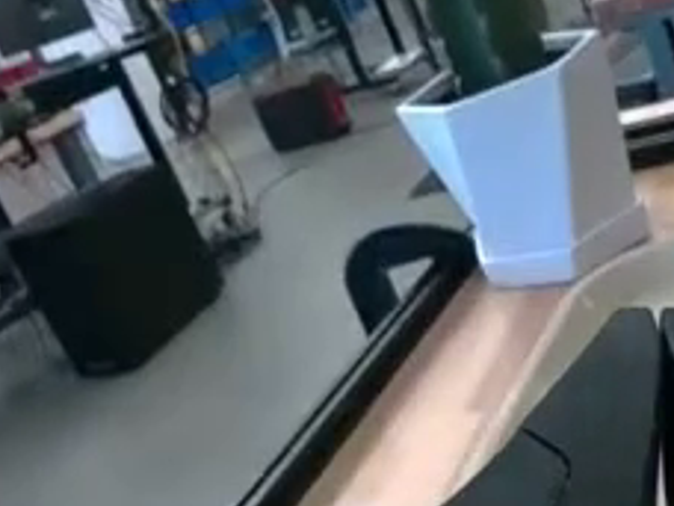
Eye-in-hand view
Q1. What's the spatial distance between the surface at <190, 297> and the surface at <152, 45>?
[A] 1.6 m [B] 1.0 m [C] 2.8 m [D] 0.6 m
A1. A

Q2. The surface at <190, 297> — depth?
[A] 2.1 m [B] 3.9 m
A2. B

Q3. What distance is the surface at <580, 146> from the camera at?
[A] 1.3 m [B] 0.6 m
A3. B

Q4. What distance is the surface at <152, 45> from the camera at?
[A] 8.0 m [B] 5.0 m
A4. B

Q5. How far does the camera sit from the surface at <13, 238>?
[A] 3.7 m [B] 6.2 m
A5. A

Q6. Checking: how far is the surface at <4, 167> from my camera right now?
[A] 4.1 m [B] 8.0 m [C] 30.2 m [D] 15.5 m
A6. A

